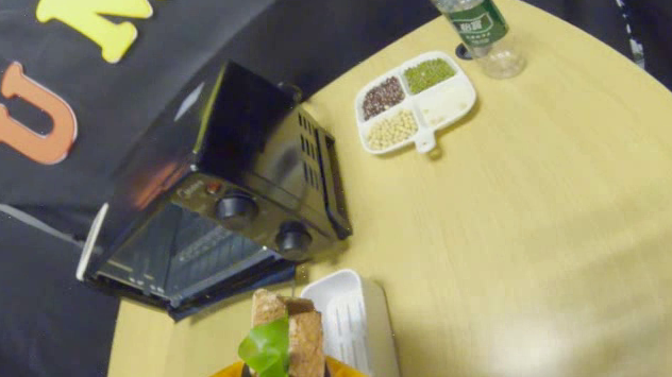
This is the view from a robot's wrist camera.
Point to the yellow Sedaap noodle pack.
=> Not visible.
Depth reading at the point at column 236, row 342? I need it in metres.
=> 0.385 metres.
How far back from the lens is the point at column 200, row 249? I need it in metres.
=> 0.483 metres.
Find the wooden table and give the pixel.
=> column 543, row 230
